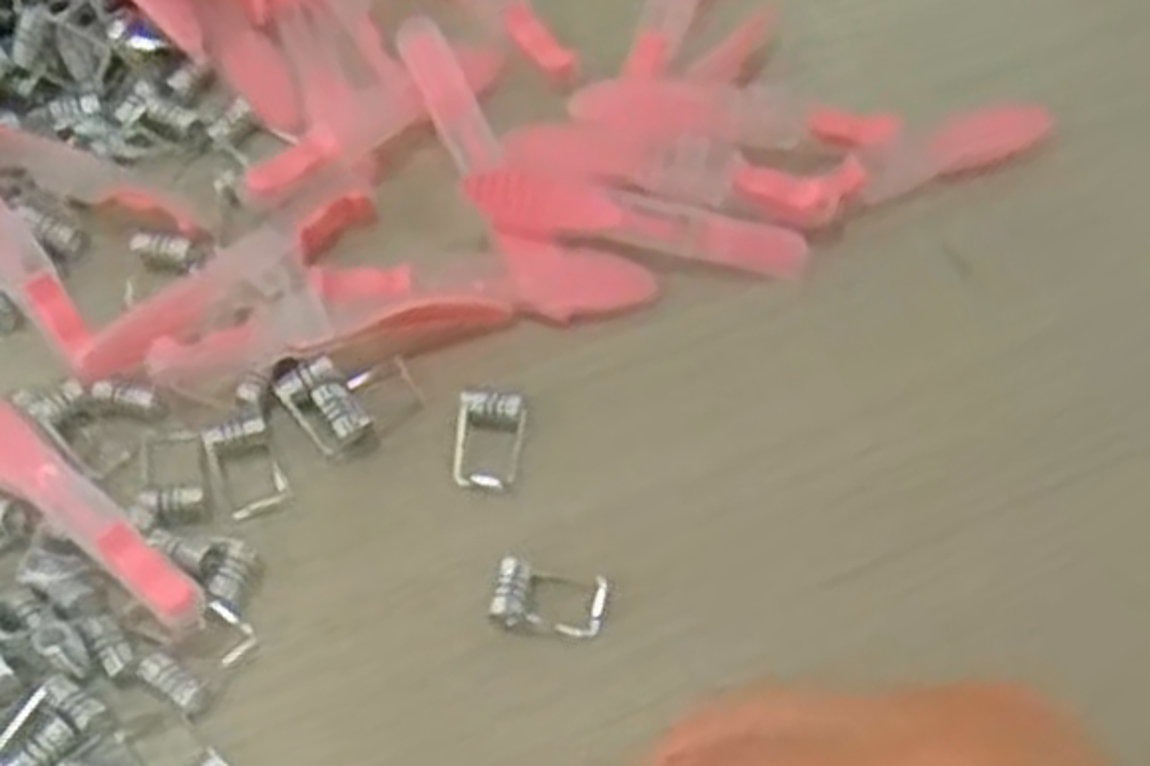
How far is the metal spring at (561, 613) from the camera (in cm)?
31.6
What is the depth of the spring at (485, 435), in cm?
33.2
